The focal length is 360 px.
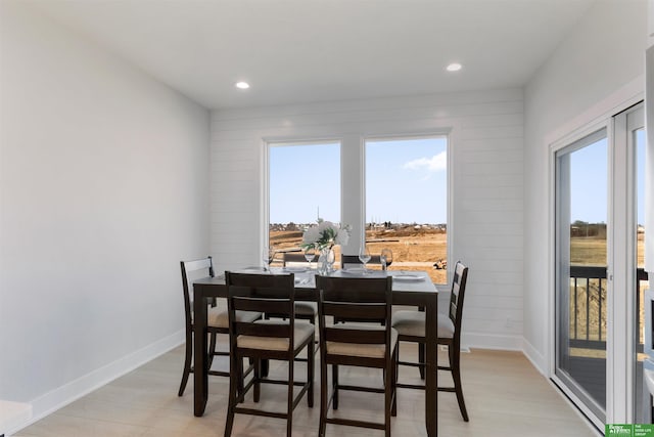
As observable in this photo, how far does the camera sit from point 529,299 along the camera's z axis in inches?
145

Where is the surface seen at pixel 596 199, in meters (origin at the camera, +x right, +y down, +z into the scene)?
(1.92, -0.14, 2.56)

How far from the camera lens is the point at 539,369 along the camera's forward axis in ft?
10.9

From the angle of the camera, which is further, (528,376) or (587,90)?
(528,376)

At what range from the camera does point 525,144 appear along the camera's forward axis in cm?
383

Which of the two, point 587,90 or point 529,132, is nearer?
point 587,90

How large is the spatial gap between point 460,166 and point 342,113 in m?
1.51

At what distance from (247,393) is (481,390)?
191 cm

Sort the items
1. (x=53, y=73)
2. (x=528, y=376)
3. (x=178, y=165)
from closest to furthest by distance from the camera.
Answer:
(x=53, y=73) → (x=528, y=376) → (x=178, y=165)

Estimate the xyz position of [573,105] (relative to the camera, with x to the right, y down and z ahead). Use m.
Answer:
(1.87, -0.85, 2.72)

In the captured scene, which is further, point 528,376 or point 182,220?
point 182,220

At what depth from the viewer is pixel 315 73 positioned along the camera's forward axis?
3.59 m

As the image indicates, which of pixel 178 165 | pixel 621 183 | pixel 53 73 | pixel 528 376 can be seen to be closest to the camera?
pixel 621 183

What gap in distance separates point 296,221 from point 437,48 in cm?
255

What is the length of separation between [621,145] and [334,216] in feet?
9.35

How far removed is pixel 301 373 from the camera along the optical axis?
3.31 metres

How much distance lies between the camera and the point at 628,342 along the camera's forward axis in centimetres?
217

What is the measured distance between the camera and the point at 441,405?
273 centimetres

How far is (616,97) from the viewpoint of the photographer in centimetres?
214

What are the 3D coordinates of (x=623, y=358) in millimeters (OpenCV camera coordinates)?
(1814, 856, 2189)

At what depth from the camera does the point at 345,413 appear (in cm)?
256

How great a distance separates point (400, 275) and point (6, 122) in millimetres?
2928

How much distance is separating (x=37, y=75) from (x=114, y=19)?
67 cm
